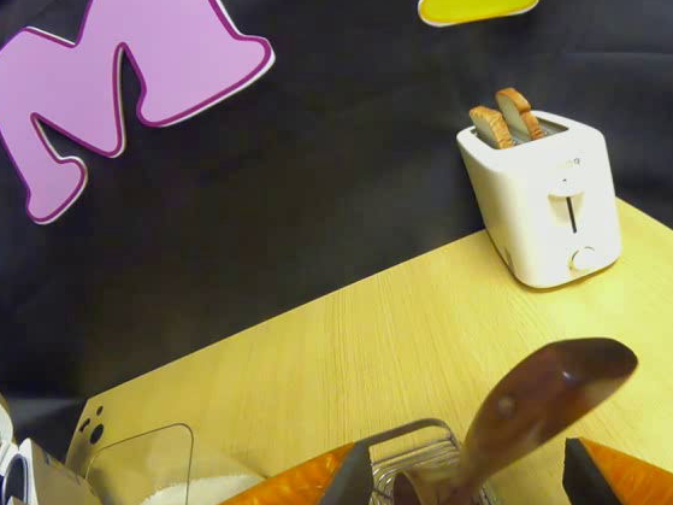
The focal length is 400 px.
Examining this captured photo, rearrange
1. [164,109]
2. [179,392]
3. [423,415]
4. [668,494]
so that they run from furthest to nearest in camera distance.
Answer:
[179,392] → [164,109] → [423,415] → [668,494]

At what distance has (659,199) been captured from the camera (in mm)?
429

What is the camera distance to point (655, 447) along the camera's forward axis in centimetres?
16.1

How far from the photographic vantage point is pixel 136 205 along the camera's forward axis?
42.8 centimetres

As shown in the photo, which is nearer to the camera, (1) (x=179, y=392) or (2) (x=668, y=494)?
(2) (x=668, y=494)

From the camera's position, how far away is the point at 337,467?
0.122 m

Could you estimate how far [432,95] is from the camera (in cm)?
41.4

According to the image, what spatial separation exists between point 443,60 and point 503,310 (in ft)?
1.081

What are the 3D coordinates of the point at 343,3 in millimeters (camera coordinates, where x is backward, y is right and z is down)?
(-326, -19, -292)

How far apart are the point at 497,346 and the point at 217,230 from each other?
0.365 m

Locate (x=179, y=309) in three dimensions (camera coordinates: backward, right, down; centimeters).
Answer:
(-55.3, -24.5, 8.8)

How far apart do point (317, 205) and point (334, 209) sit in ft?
0.075

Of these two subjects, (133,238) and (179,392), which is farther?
(179,392)

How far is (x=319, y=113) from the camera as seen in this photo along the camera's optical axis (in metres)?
0.411

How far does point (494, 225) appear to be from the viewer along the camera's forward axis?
0.409 metres

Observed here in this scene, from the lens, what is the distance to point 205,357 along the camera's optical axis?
0.593 m

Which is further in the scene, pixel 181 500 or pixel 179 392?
pixel 179 392

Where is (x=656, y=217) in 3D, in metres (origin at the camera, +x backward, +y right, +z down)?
(-0.445, 0.483, -0.076)

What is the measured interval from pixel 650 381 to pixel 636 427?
4.8 cm

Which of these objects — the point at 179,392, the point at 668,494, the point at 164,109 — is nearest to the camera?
the point at 668,494

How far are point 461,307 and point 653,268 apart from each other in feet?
0.723

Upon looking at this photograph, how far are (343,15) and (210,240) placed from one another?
0.336 metres

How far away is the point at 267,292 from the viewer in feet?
1.832
